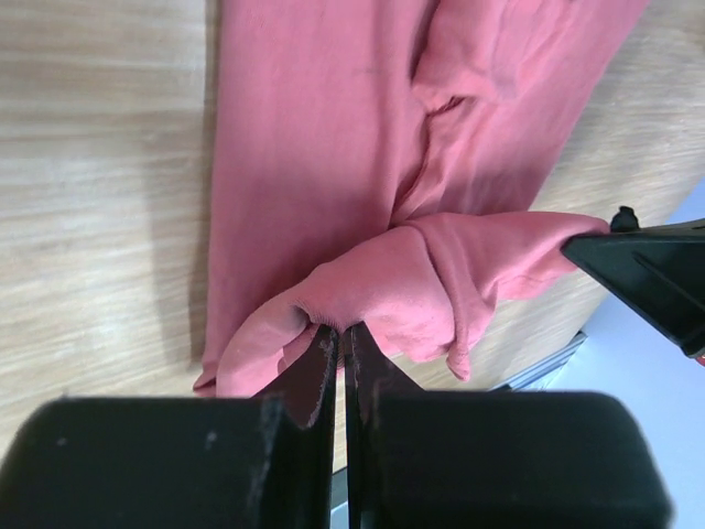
How far from the point at (251, 248) is the point at (209, 147)?
(A) 4.8cm
(B) 3.1cm

A

camera-to-point at (251, 248) minus camera-to-point at (209, 147)?
(A) 3.1cm
(B) 6.3cm

A

What's the distance between the point at (217, 384) and the point at (343, 288)?
(A) 17.5cm
(B) 1.8cm
(C) 3.9cm
(D) 8.2cm

D

Estimate the camera's range to the point at (343, 288).
(A) 22.8cm
(B) 15.7cm
(C) 33.0cm

B

Depth to the point at (605, 347), please.
(A) 74.0cm
(B) 35.1cm
(C) 156.0cm

A

